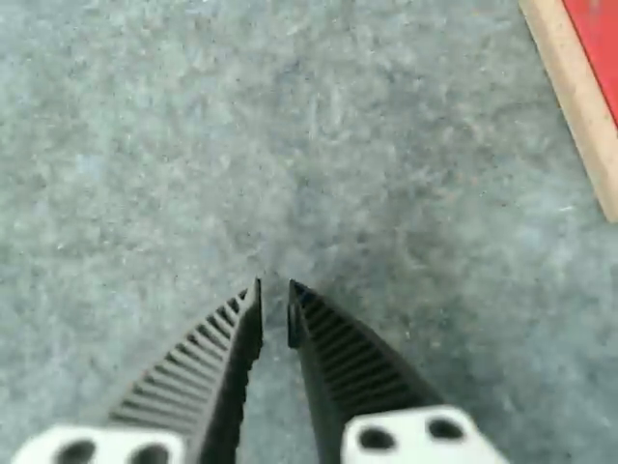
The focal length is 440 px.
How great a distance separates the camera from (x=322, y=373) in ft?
0.298

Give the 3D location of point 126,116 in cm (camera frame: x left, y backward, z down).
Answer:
(6.0, -15.3, -3.8)

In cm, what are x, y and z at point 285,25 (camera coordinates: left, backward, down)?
(0.5, -15.6, -7.1)

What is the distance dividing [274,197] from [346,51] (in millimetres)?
57

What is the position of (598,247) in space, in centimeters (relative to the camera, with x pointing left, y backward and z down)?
(-9.7, -14.2, 0.7)

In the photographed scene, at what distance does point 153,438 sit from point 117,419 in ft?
0.040

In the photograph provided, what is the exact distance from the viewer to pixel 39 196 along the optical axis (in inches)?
5.85

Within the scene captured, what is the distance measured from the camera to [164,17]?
6.33 inches

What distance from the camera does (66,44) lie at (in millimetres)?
160

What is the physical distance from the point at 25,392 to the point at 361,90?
0.487 ft

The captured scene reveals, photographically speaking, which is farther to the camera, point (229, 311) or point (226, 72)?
point (226, 72)

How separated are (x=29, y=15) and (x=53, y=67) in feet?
0.088

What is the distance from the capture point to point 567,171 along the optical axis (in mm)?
146

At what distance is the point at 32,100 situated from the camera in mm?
157

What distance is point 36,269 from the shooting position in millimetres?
145

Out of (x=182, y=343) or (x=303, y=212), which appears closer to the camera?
(x=182, y=343)

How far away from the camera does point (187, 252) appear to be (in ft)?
0.474

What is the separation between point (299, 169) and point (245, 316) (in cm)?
6.1

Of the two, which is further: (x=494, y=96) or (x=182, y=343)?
(x=494, y=96)

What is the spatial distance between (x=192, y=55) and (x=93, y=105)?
0.128ft

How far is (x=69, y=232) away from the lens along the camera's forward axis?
0.146 m
